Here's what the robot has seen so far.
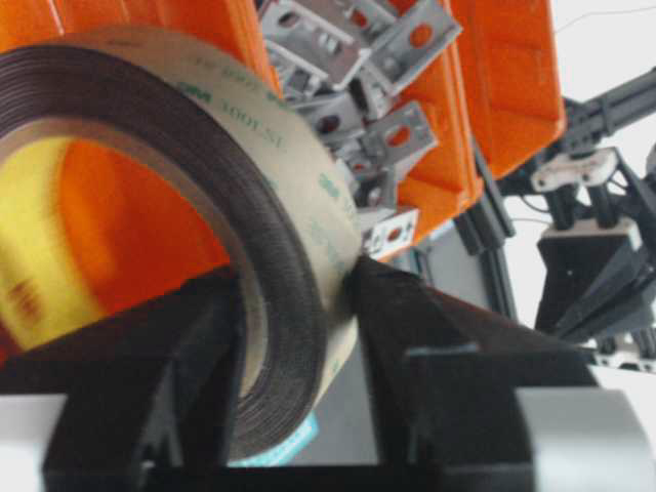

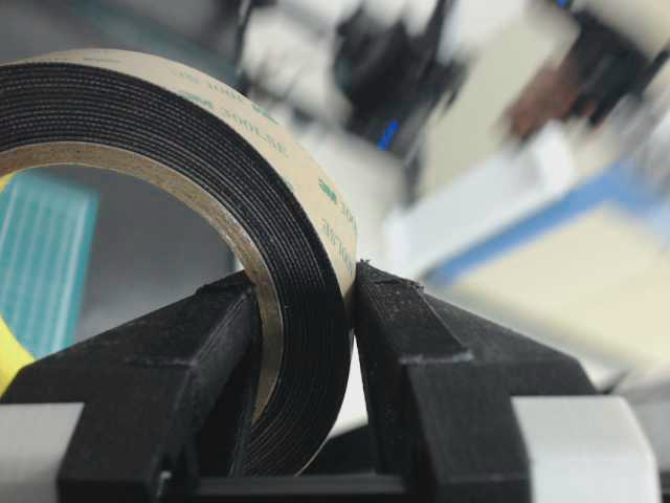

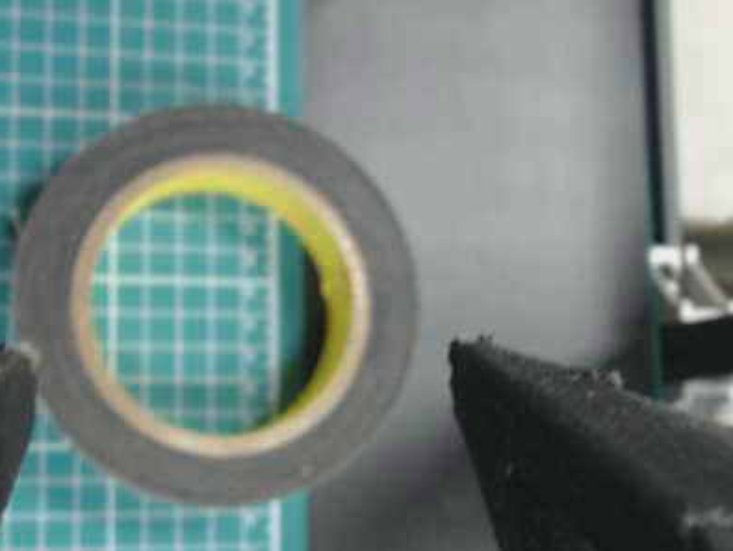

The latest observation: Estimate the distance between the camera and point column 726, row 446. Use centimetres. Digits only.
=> 10.4
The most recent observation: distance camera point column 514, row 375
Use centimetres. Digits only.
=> 13.7
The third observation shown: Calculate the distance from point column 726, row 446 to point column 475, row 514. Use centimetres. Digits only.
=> 27.4
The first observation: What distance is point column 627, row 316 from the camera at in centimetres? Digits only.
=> 34.3
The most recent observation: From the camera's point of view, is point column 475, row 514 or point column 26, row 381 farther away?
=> point column 475, row 514
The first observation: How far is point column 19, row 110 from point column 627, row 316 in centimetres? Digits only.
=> 31.1
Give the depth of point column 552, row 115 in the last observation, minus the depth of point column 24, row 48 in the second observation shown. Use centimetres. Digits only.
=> -14.1
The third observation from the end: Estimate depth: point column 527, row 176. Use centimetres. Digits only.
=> 62.0
